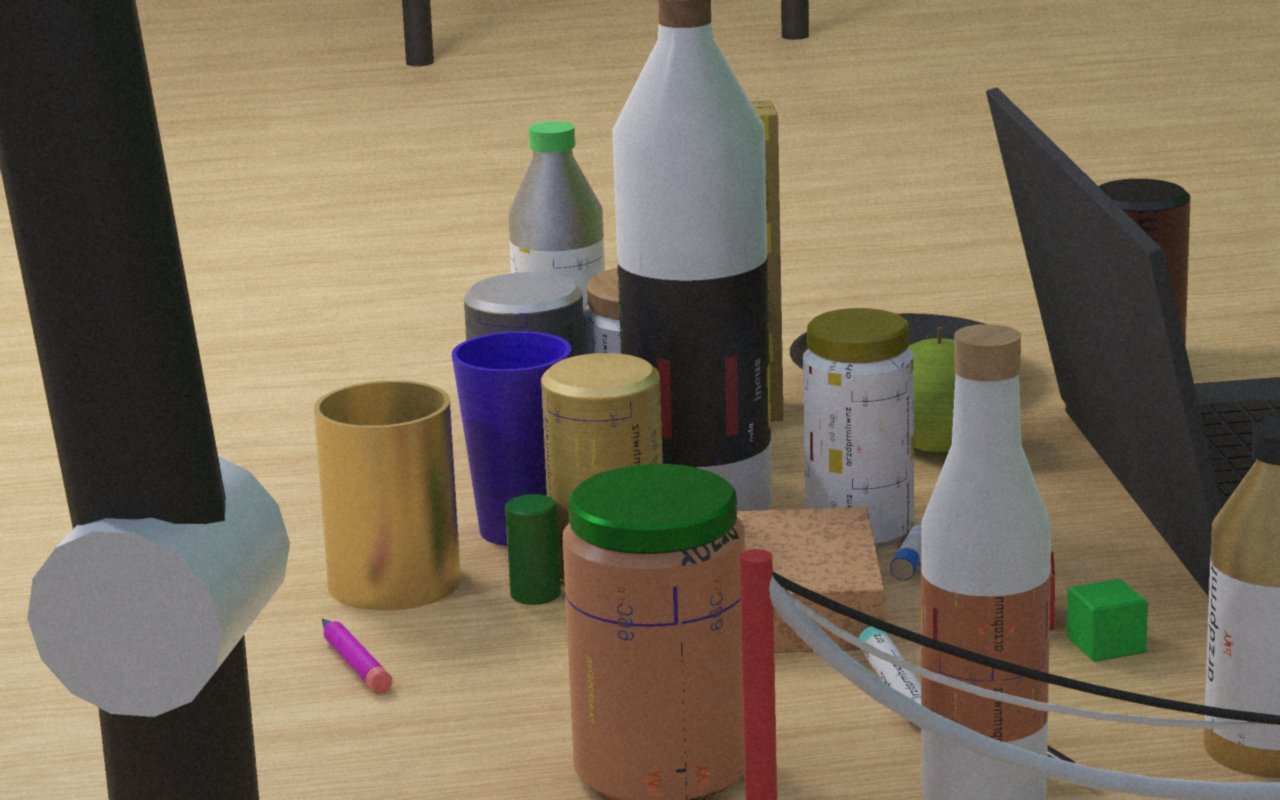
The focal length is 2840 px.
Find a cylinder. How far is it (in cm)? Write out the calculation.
Position in the image: (533, 549)
Edge pixels: (530, 494), (536, 604)
Span in the image = sqrt((536 - 530)^2 + (604 - 494)^2) = 110 px
Real span ≈ 6.1 cm
Distance from the camera = focal length * real span / span in the image = 2840 * 6.1 / 110 = 157.5 cm
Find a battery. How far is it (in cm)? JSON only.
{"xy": [908, 556], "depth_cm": 159.9}
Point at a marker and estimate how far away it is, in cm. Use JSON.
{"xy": [357, 656], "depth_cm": 150.6}
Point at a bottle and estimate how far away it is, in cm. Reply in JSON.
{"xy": [985, 578], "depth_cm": 129.8}
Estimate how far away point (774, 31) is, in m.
2.897
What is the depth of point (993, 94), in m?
1.755
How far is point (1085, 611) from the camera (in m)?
1.493
